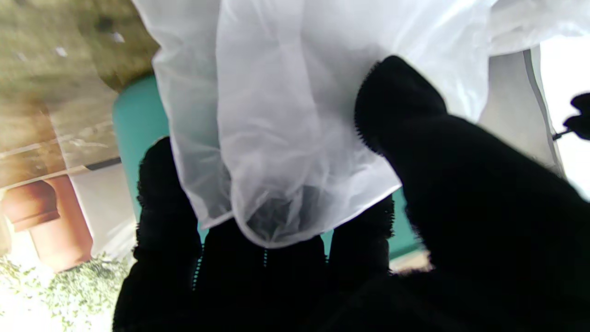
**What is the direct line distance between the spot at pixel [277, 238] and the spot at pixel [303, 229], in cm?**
1.1 cm

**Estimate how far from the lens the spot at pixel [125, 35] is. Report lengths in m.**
0.108 m

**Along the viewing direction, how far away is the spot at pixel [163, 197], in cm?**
9.4 cm

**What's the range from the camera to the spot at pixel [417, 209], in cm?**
6.1 cm

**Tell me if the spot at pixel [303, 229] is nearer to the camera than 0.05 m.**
nope

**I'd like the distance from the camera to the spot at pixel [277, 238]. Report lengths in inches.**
3.8 in

